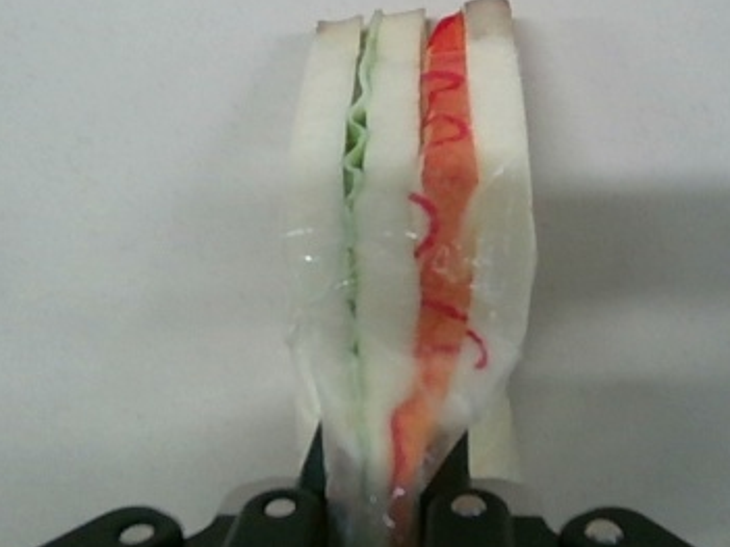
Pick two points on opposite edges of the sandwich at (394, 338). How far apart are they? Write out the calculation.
Physical span ≈ 3.9 cm
Opposite edges: (293, 344), (526, 331)
Span in pixels = √((526 - 293)² + (344 - 331)²) = 233 px
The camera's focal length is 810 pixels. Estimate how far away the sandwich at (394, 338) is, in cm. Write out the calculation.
Depth = focal length · physical span / span in pixels = 810 · 3.9 / 233 = 13.6 cm
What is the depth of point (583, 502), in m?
0.226
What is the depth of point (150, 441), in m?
0.222
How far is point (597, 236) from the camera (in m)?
0.213
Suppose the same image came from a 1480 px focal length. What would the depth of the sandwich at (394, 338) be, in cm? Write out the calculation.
Depth = focal length · physical span / span in pixels = 1480 · 3.9 / 233 = 24.8 cm
